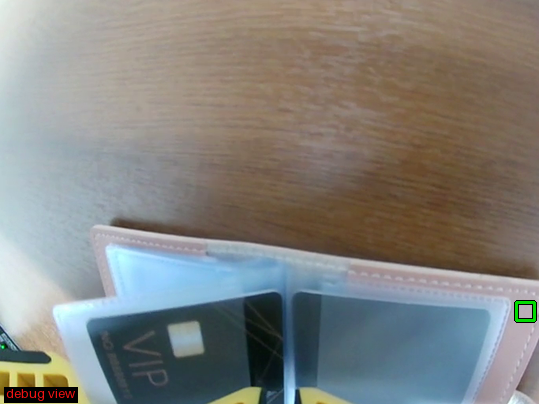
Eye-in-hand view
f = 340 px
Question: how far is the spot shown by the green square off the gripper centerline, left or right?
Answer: 6.3 cm to the right.

